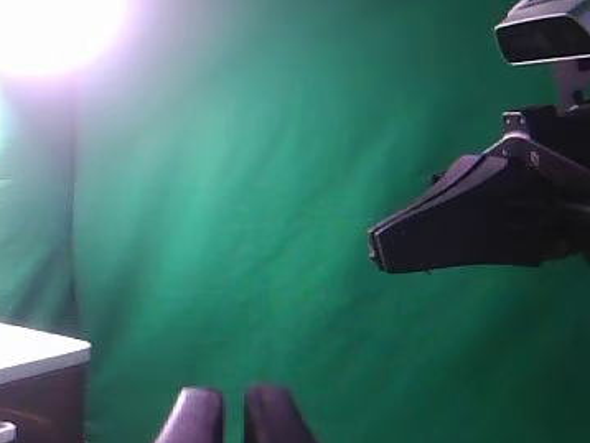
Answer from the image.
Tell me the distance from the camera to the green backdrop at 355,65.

~81.3 centimetres.

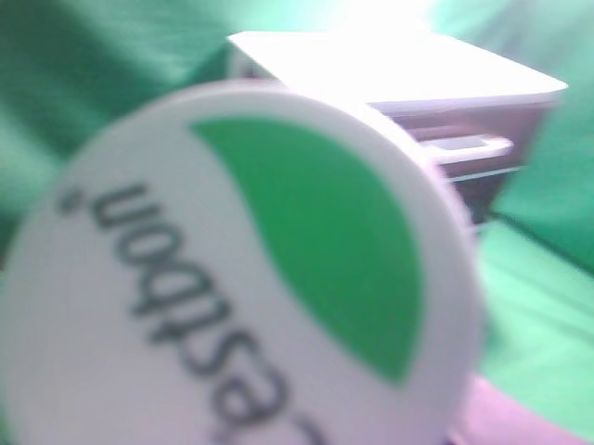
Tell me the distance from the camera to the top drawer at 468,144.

~48.4 centimetres.

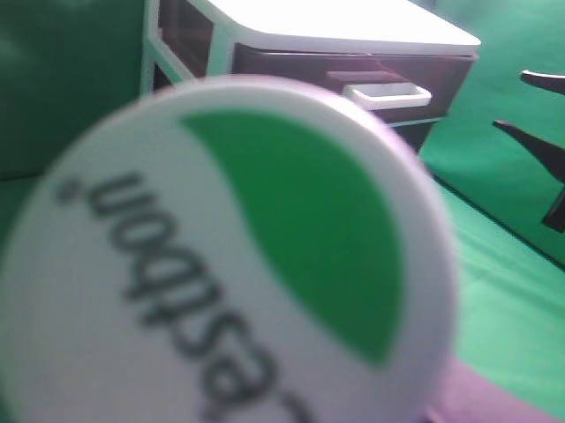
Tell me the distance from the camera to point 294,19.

~40.4 centimetres.

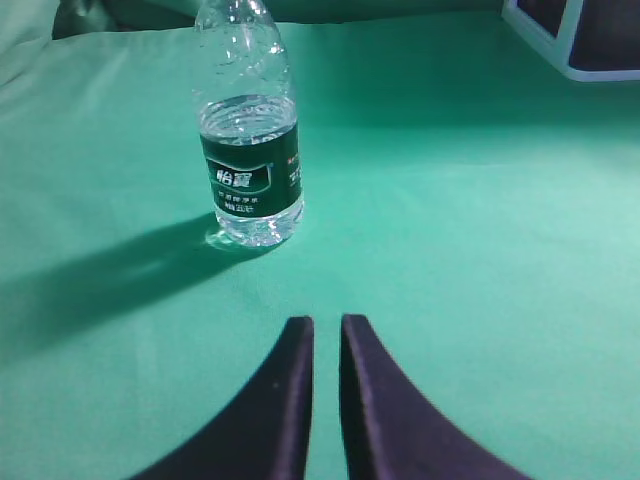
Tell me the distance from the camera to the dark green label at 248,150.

~27.7 centimetres.

